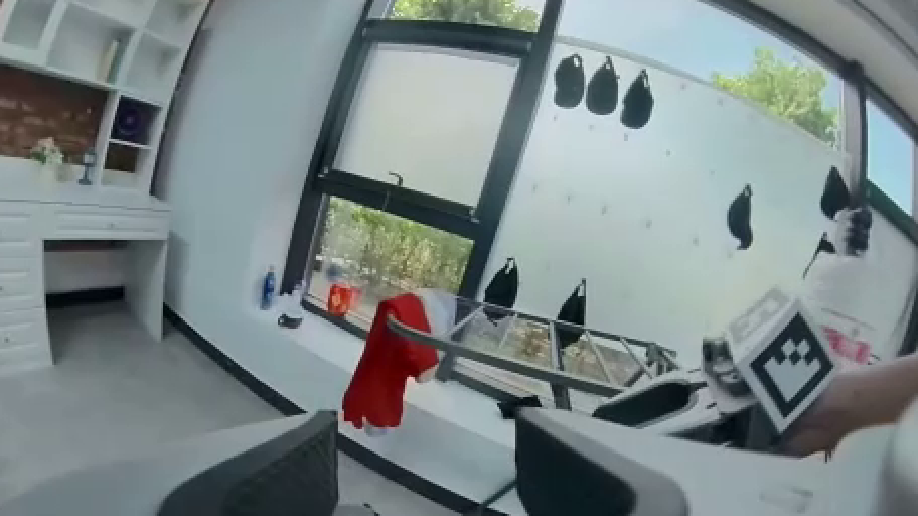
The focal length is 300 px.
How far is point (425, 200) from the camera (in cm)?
129.0
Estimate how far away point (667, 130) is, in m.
1.03
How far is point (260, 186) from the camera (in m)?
1.24
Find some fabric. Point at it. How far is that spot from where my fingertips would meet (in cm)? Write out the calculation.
Where the fingertips would meet: pixel (457, 406), depth ≈ 11.0 cm
Fabric: pixel (391, 359), depth ≈ 66.7 cm
Forward = object depth - fingertip depth = 66.7 - 11.0 = 55.7 cm
Right of the fingertips ≈ -11.0 cm
Down from the fingertips ≈ 15.7 cm
Total distance = sqrt(forward^2 + right^2 + down^2) = sqrt(55.7^2 + (-11.0)^2 + 15.7^2) = 58.9 cm
